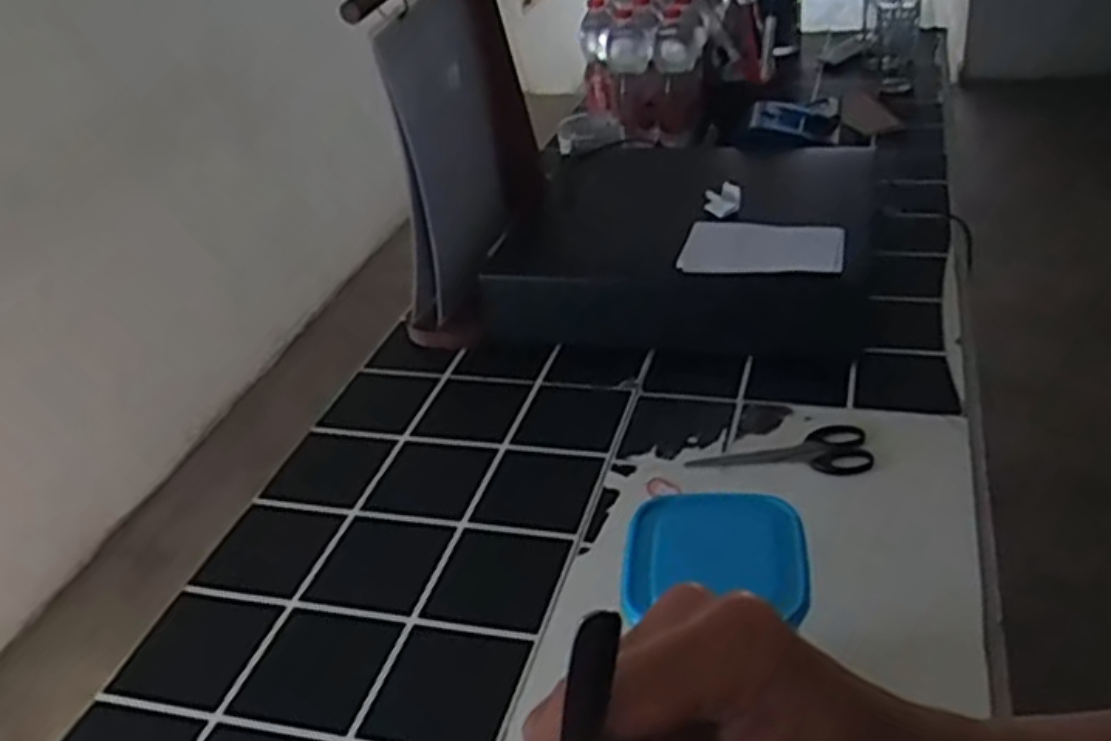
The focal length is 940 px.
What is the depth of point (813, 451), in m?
0.789
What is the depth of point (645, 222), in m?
0.973
